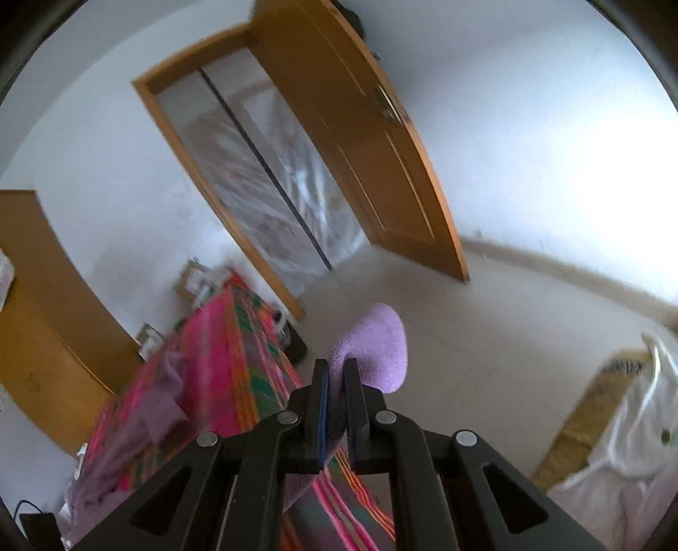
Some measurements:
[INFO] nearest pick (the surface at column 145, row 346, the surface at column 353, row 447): surface at column 353, row 447
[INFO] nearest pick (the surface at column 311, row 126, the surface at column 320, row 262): surface at column 311, row 126
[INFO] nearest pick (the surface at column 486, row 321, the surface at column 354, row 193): surface at column 486, row 321
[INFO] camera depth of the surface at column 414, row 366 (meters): 1.03
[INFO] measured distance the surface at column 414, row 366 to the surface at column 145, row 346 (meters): 1.51
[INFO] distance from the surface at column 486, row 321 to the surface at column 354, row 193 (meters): 1.21
